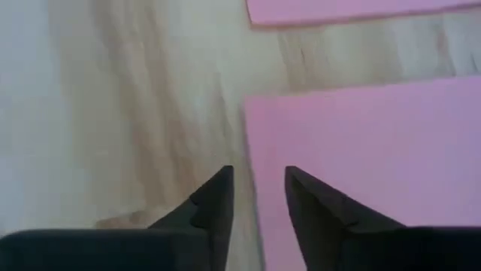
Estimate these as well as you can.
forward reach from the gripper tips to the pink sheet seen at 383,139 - 6.5 cm
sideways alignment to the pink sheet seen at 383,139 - Right by 9.1 cm
